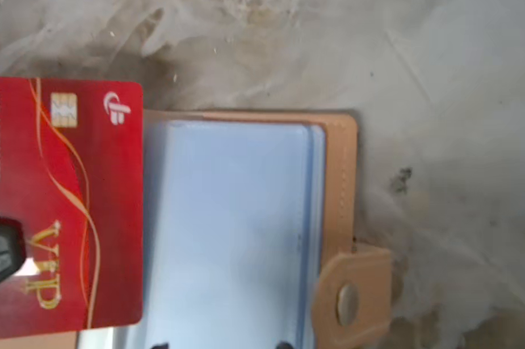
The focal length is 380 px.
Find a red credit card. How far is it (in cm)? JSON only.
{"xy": [61, 131], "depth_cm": 13.1}
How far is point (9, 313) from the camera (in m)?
0.130
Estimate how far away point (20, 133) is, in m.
0.128
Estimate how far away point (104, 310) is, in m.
0.136
